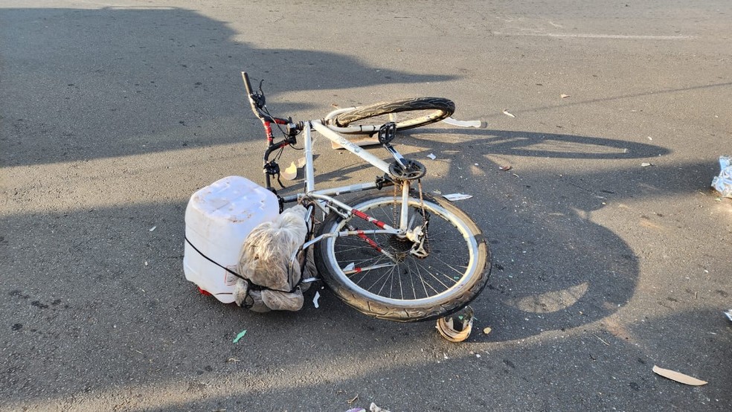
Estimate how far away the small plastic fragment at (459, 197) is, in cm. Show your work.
Endpoints: (445, 198), (472, 195)
Physical size: about 22.9 cm
Size in the image = sqrt((472 - 445)^2 + (198 - 195)^2) = 27 px
Focal length: about 470 px
Distance = focal length * physical size / size in the image = 470 * 22.9 / 27 = 398.6 cm
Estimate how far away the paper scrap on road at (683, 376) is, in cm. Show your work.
Endpoints: (652, 367), (705, 385)
Physical size: about 30.2 cm
Size in the image = sqrt((705 - 652)^2 + (385 - 367)^2) = 56 px
Distance = focal length * physical size / size in the image = 470 * 30.2 / 56 = 253.5 cm
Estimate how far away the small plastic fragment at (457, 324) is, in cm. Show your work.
Endpoints: (436, 324), (473, 324)
Physical size: about 21.7 cm
Size in the image = 473 - 436 = 37 px
Distance = focal length * physical size / size in the image = 470 * 21.7 / 37 = 275.6 cm
